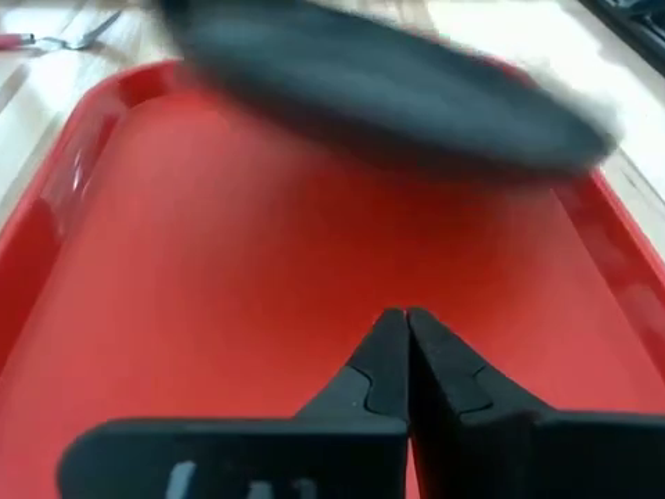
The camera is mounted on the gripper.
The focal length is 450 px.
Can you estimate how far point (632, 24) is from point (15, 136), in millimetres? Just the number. 553
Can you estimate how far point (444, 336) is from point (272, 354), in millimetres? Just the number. 142
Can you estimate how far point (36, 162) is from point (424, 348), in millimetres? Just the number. 341
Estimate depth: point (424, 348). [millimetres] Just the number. 80
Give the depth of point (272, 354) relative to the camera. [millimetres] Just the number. 215
